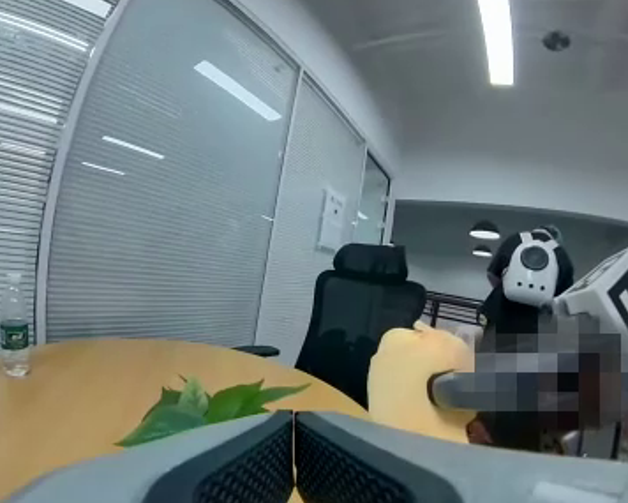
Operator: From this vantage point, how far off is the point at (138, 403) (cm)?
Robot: ~42.6 cm
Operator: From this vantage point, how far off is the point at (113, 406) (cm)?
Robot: ~38.5 cm
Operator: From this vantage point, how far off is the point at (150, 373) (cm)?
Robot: ~56.2 cm
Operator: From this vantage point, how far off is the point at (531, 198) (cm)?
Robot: ~252.9 cm
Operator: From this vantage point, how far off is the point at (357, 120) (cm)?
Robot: ~235.6 cm
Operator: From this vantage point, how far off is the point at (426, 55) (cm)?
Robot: ~234.7 cm
